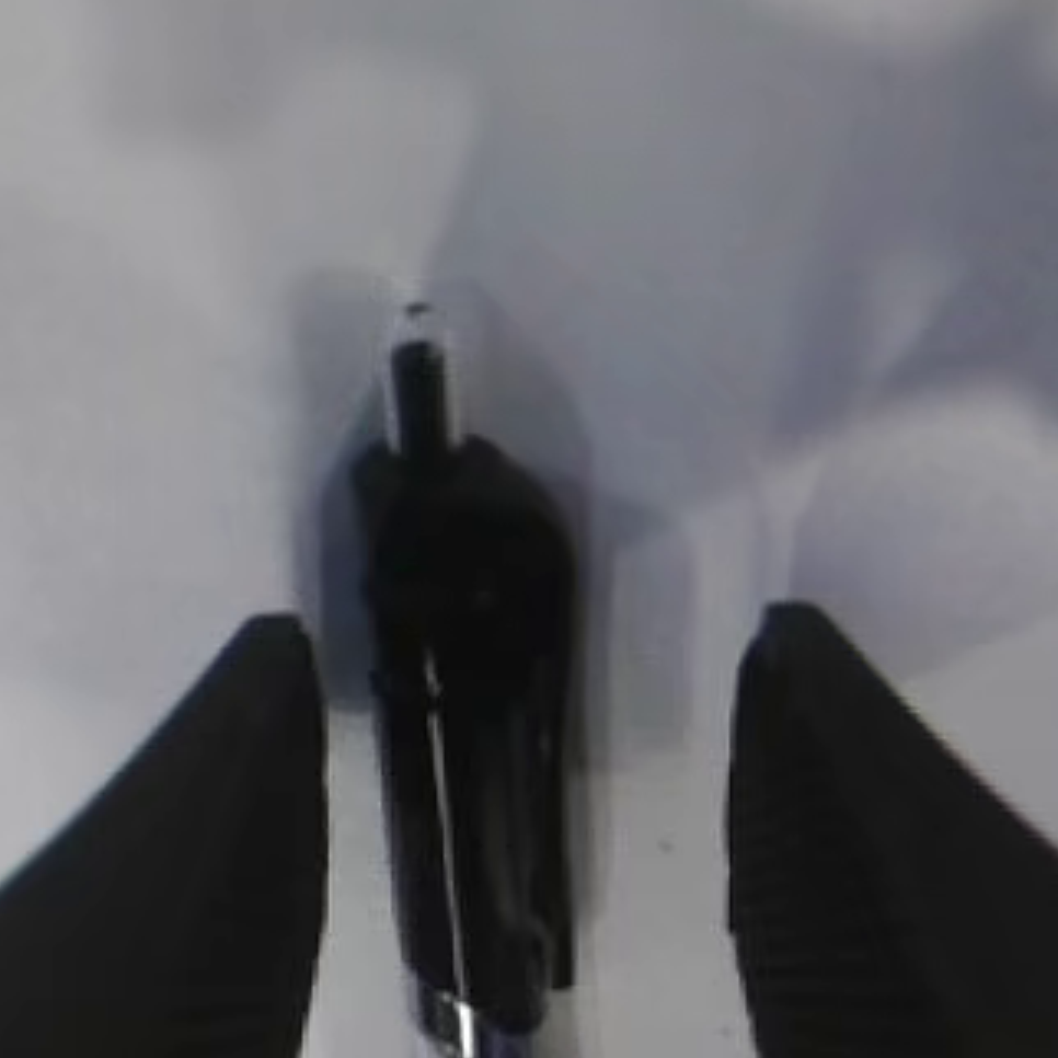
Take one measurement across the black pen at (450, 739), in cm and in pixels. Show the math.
Physical size ≈ 1.4 cm
Edges: (379, 746), (562, 729)
Size in the image = √((562 - 379)² + (746 - 729)²) = 184 px
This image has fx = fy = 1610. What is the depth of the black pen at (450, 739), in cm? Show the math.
Distance = focal length × physical size / size in the image = 1610 × 1.4 / 184 = 12.2 cm
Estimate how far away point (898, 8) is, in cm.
10.9
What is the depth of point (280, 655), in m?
0.11
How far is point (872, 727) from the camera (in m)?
0.10
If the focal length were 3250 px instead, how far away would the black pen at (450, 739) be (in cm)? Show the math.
Distance = focal length × physical size / size in the image = 3250 × 1.4 / 184 = 24.7 cm
